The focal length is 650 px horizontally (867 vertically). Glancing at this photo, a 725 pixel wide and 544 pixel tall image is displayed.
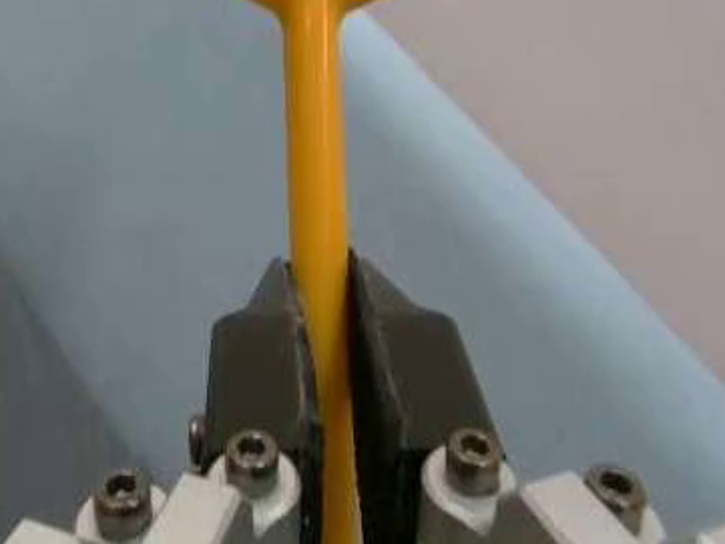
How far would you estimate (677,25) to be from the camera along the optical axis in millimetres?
602

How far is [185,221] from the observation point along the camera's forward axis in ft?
1.99

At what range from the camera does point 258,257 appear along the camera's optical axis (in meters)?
0.58

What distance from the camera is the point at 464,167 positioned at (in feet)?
1.81

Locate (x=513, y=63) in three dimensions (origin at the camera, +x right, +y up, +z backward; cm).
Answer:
(13.7, 14.6, -64.8)

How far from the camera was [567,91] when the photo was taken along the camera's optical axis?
2.079 ft

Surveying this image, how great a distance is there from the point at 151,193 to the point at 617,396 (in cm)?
42.3

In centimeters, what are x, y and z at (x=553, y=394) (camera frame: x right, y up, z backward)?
(14.0, -6.9, -51.3)

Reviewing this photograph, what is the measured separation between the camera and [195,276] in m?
0.60

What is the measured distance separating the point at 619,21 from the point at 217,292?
0.40 m

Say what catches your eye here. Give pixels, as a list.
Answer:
- orange bar (312, 127)

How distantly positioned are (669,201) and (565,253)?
0.443ft

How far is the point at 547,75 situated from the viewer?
0.64m

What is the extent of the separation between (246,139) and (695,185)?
38.7 cm

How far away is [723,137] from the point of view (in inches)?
23.47
